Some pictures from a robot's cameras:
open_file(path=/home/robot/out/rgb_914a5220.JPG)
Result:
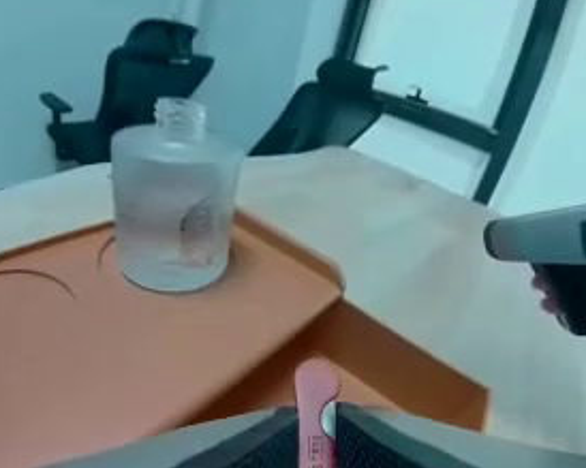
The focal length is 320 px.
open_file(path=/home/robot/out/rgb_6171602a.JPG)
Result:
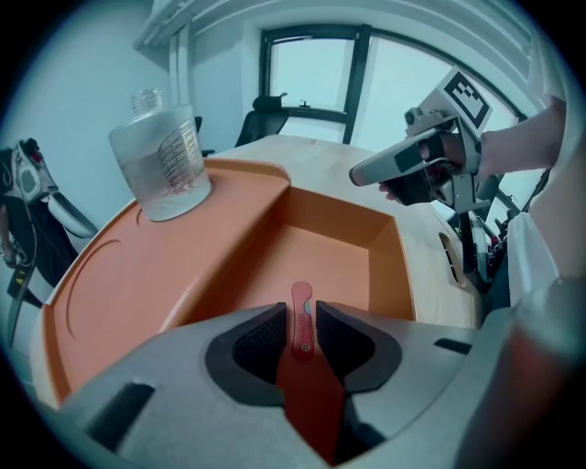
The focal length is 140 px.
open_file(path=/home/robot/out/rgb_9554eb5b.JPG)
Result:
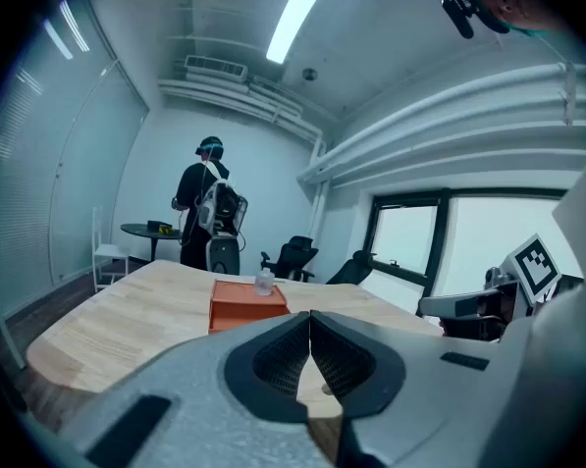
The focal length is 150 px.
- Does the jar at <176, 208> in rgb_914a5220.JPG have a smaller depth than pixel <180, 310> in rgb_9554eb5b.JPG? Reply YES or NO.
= YES
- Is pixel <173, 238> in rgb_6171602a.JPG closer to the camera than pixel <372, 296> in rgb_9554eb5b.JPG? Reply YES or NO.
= YES
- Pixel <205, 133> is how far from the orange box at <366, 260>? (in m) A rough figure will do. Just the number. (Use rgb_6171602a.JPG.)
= 1.94
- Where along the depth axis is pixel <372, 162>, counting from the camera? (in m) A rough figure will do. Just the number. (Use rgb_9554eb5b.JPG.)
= 1.44
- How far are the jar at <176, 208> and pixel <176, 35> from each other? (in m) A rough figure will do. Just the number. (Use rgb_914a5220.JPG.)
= 1.32
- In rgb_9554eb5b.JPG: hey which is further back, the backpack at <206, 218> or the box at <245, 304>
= backpack
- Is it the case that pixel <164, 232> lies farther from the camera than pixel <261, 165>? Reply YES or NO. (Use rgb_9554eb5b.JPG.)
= NO
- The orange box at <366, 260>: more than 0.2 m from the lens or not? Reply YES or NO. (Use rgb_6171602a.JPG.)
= NO
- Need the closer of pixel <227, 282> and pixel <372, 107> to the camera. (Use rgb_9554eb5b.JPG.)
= pixel <227, 282>
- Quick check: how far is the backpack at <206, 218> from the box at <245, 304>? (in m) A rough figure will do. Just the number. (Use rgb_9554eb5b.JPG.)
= 0.77
